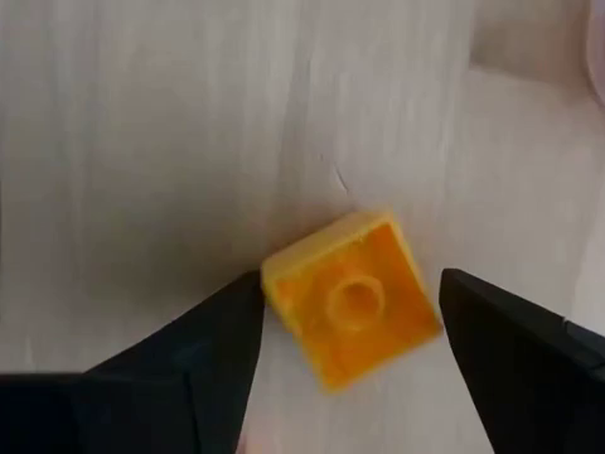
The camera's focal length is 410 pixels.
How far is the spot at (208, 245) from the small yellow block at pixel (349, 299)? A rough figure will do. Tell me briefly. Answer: I get 40 millimetres.
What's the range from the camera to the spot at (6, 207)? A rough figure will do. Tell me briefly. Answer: Looks like 102 millimetres.
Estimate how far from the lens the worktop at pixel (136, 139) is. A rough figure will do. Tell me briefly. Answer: The camera is 103 millimetres from the worktop at pixel (136, 139).
